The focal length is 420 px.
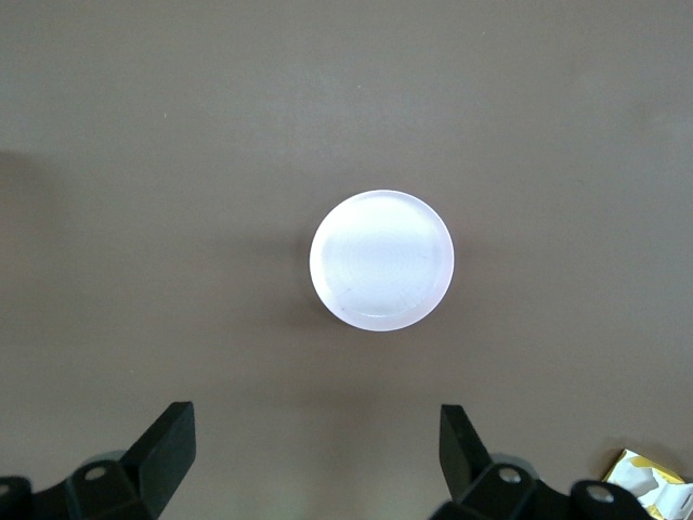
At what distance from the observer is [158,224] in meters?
0.54

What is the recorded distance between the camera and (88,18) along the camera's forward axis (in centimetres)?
48.9

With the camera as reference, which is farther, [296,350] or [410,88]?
[296,350]

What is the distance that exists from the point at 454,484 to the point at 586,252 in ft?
1.70

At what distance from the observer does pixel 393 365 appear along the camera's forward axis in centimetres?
58.5

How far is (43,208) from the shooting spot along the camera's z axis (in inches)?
21.04

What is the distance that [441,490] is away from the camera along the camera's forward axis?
628 millimetres

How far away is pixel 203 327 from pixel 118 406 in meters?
0.18

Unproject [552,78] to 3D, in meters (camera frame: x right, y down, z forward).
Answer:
(0.249, -0.224, 0.509)

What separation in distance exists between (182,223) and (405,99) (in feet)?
1.06

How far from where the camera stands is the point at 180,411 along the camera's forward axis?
0.14 meters

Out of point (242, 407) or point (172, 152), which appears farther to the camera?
point (242, 407)

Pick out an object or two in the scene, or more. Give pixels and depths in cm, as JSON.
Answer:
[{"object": "yellow wrapper", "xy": [651, 478], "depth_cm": 61.1}]

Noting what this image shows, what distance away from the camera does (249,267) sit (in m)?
0.55

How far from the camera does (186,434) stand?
0.14 m

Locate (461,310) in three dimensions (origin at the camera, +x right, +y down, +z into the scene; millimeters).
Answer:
(153, 66, 569)

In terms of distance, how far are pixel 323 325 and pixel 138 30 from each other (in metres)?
0.43
